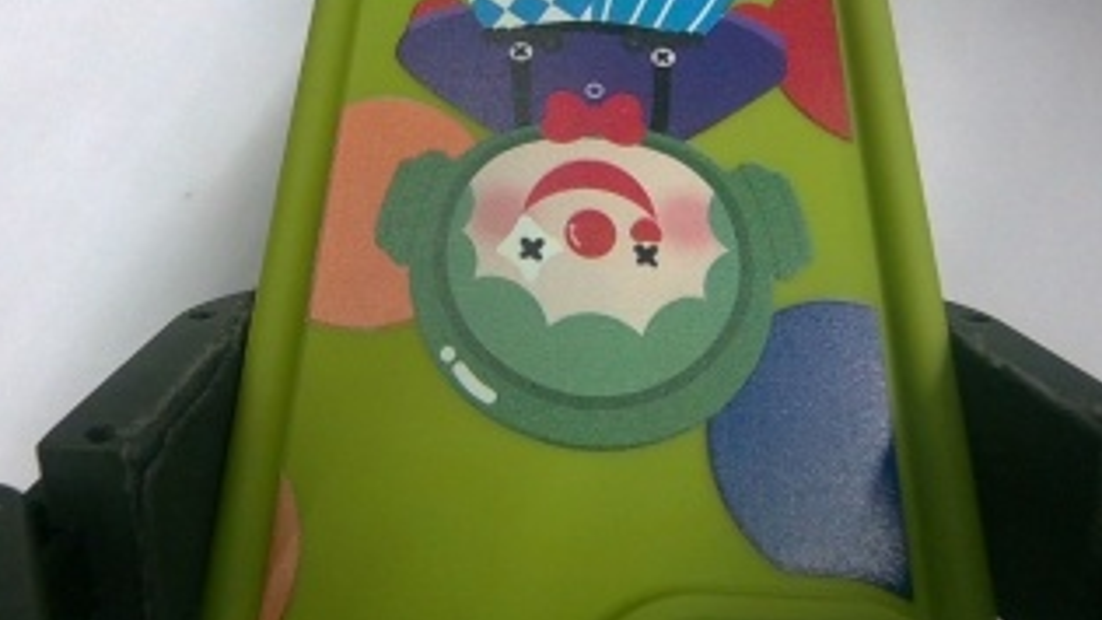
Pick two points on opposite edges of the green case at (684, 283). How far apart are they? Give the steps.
Actual span ≈ 6.6 cm
Edge pixels: (264, 283), (935, 283)
Apparent span = 935 - 264 = 671 px
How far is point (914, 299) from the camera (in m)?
0.073
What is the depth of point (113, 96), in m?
0.189
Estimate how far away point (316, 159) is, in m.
0.080
